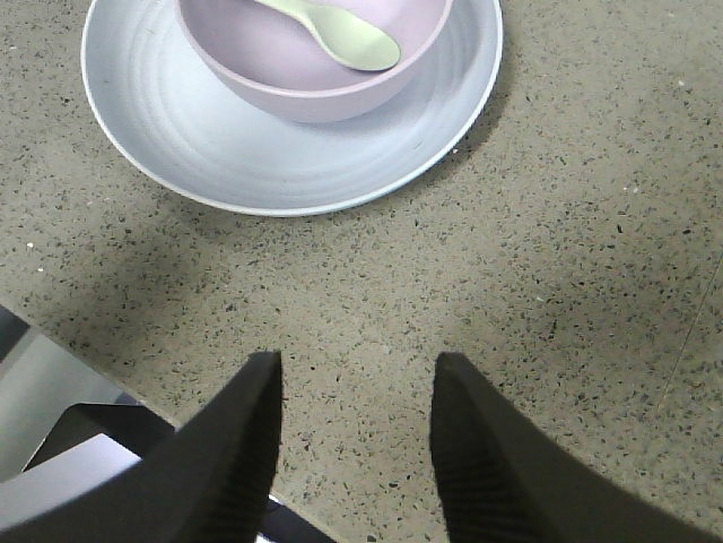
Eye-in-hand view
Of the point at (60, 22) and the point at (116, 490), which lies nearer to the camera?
point at (116, 490)
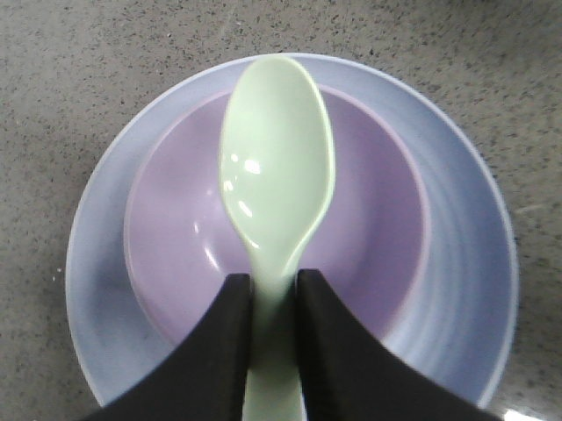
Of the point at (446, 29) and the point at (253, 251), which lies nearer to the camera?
point at (253, 251)
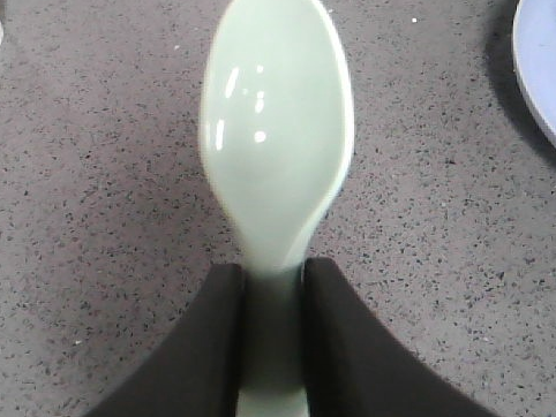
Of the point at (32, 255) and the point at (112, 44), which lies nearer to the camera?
point at (32, 255)
